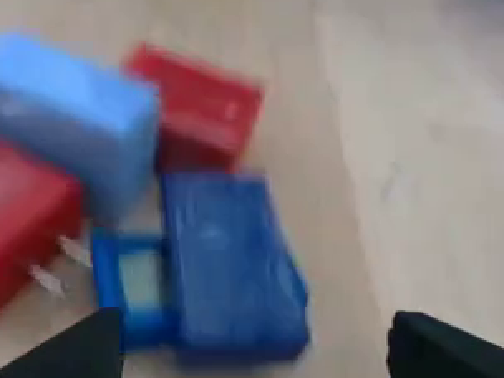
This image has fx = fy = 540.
From the camera's view, does the dark blue block at x=237, y=284 sit to the right or to the left of the light blue plug block at x=53, y=101?
right
Considering the gripper fingers open to 83 millimetres, is the dark blue block at x=237, y=284 too wide to fit between them? (Y/N)
N
From the light blue plug block at x=53, y=101, which vertical direction in the image leads to the dark blue block at x=237, y=284? Say up or down.
down
